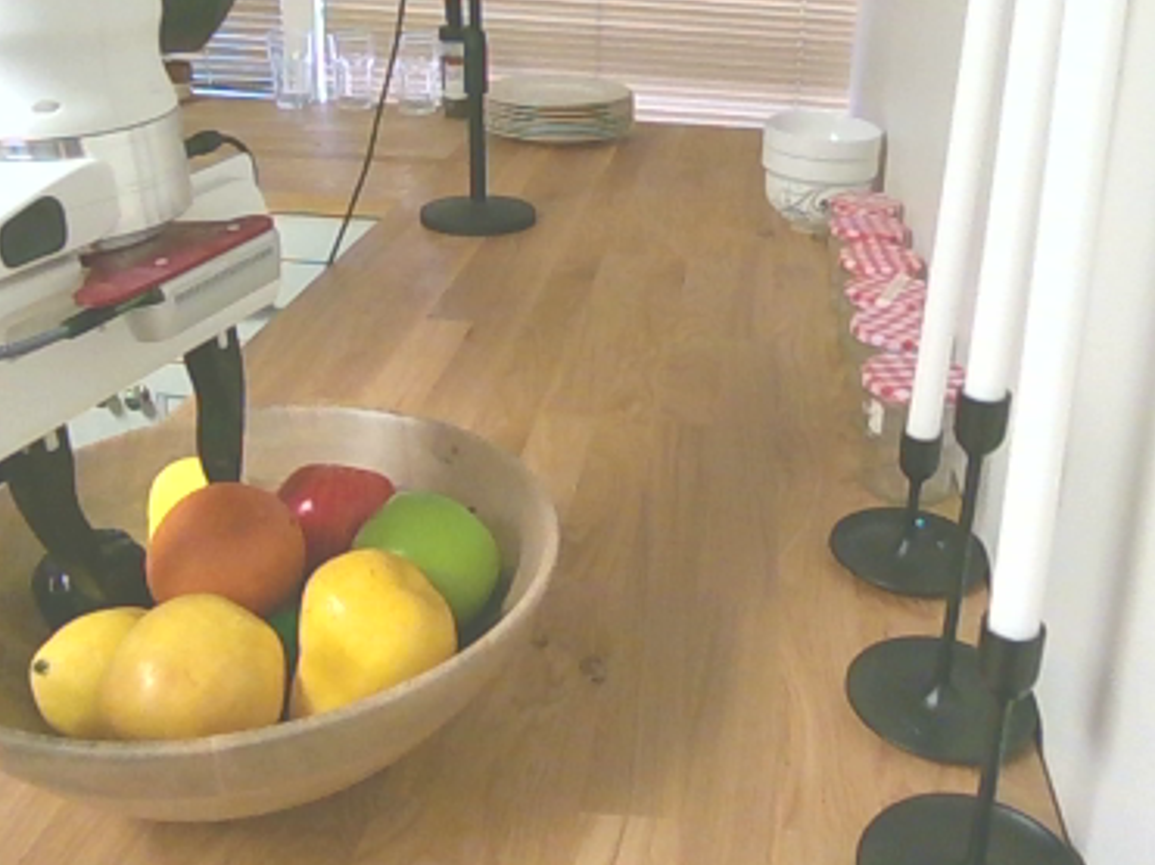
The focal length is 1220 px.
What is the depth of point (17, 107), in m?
0.49
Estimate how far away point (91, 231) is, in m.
0.51
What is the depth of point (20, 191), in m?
0.49
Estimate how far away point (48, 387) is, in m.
0.52
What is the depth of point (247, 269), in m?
0.62
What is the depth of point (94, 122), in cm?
50.1
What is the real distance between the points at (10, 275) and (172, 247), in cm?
9.6
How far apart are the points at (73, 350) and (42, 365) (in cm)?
1.6
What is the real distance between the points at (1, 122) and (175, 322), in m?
0.13
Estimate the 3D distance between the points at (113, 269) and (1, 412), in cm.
7.9
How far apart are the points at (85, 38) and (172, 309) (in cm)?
14.3
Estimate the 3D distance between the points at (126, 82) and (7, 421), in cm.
14.9
